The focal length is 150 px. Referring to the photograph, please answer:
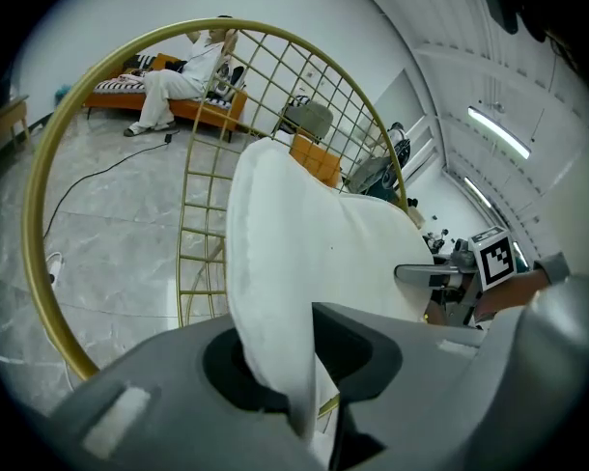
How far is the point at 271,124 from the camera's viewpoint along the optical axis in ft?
5.823

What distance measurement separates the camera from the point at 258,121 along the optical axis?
1689 mm

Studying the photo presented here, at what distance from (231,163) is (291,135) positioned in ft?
1.955

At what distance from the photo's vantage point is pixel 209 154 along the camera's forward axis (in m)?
1.035

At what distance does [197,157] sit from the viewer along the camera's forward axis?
940mm

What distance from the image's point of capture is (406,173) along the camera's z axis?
354.8 centimetres

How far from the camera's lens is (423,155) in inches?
121.42

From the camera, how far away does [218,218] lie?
2.508 feet

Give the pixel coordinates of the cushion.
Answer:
(303,249)

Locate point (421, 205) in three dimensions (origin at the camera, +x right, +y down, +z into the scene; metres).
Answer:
(4.780, -1.135, 4.397)

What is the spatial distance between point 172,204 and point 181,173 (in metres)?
0.298

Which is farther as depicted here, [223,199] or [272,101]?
[272,101]

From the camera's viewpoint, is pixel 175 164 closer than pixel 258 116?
Yes

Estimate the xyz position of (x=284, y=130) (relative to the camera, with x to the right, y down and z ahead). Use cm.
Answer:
(-10.5, -106.1, 128.5)

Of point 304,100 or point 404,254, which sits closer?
point 404,254

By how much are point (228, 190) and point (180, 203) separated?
346mm

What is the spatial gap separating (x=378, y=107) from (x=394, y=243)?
10.054 ft

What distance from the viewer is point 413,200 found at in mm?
3990
